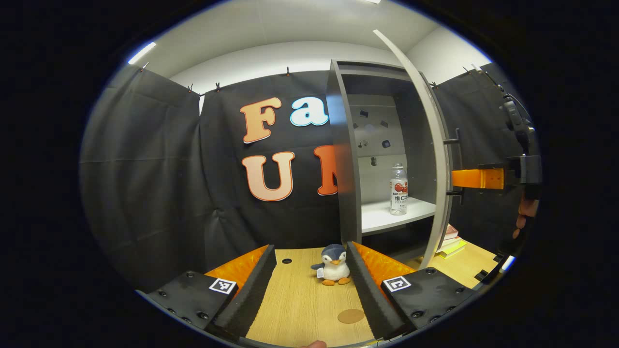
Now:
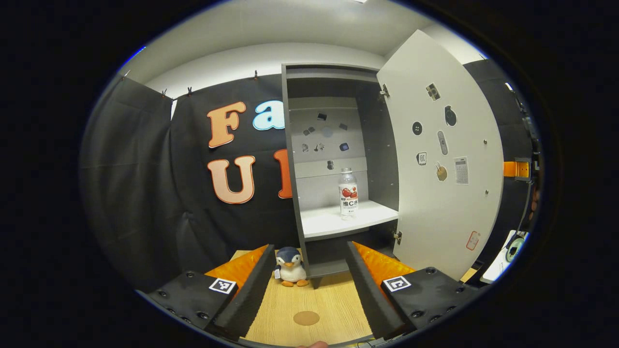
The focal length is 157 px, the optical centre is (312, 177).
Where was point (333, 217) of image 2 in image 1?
[381, 213]
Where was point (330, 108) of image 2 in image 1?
[370, 106]
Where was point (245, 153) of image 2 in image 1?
[283, 149]
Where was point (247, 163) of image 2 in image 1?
[286, 159]
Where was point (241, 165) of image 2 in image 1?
[279, 161]
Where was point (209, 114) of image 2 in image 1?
[242, 109]
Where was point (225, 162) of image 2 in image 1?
[262, 158]
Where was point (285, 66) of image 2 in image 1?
[335, 62]
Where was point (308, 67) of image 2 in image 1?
[355, 65]
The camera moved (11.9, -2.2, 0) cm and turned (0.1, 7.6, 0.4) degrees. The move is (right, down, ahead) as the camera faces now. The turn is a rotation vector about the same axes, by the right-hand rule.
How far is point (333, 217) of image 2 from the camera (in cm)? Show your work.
Same point in image 1: (381, 213)
Lens distortion: too large to triangulate
Depth by eye ≈ 61.3 cm
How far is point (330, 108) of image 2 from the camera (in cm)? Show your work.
Same point in image 1: (370, 106)
Lens distortion: too large to triangulate
Depth by eye ≈ 72.7 cm
